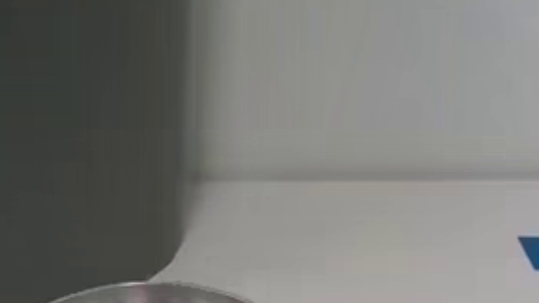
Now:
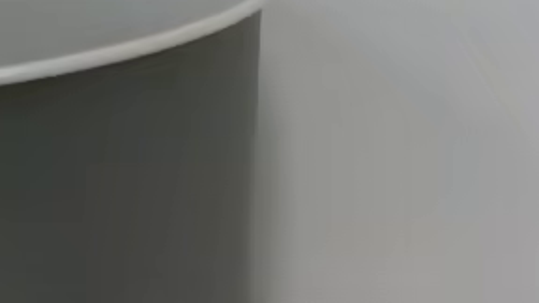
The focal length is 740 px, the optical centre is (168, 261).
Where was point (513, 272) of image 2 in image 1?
[445, 110]
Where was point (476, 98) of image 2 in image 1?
out of view
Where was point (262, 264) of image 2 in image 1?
[206, 109]
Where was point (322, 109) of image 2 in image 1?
out of view
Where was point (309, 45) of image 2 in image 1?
out of view
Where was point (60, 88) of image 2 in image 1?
out of view
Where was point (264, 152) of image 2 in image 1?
out of view
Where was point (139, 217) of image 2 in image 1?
out of view
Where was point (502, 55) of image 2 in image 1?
out of view
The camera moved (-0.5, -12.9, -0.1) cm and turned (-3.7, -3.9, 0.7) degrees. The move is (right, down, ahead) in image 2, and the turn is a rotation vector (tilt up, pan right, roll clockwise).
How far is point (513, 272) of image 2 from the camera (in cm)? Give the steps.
Match in image 1: (445, 110)
Lens distortion: small
Without the rotation = (445, 110) rotated by (3.7, 3.9, -0.7) degrees = (507, 50)
Parallax in y = 50 − 272 = -222 px
Pixels from centre = 50 − 261 = -211 px
Depth = (focal length × move down − pixels from centre × move ahead) / parallax = (740 × (-12.9) − (-211) × (-0.1)) / (-222) = (-9546 − 21.1) / (-222) = -9567.1 / (-222) = 43.1 cm
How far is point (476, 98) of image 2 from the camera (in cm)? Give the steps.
Match in image 1: out of view, so can't triangulate
Depth by eye ≈ 38.1 cm
